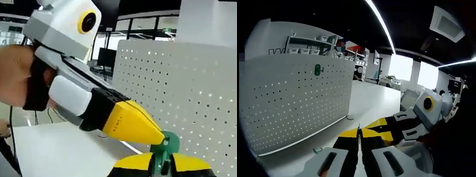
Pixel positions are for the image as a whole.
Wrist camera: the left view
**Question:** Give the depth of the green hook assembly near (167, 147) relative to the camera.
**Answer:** 0.12 meters

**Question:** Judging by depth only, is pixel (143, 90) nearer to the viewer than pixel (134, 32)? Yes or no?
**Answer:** Yes

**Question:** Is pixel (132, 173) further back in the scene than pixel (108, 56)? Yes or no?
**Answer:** No

